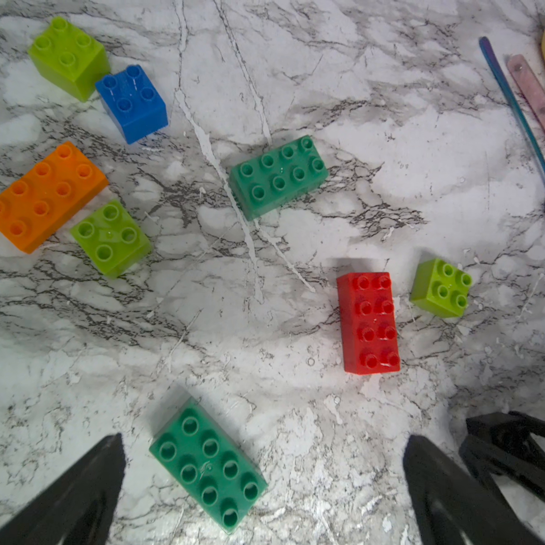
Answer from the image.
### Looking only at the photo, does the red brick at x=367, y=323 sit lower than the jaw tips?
no

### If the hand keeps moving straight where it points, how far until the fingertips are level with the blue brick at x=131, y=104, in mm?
147 mm

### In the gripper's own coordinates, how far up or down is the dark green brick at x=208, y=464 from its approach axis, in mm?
73 mm down

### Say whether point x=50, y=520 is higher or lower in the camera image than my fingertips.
lower

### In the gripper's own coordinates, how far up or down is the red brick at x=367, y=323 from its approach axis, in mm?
27 mm down

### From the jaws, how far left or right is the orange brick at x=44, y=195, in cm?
12.7 cm to the left

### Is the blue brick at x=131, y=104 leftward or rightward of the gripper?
left

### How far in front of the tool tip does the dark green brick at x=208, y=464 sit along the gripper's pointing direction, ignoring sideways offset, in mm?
44 mm

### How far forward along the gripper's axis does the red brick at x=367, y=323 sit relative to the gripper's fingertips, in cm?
10.4 cm

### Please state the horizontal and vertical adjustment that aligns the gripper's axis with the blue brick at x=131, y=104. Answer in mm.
77 mm to the left, 92 mm up

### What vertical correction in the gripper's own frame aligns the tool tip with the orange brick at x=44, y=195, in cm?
4.7 cm up

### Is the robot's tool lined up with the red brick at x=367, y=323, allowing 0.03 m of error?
no

